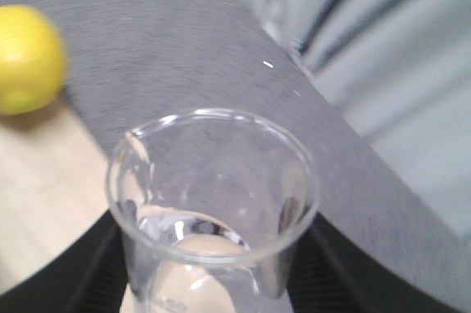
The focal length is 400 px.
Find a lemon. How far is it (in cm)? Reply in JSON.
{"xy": [13, 45], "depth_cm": 25.5}
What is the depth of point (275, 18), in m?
0.559
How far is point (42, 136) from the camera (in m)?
0.301
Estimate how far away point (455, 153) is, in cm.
48.7
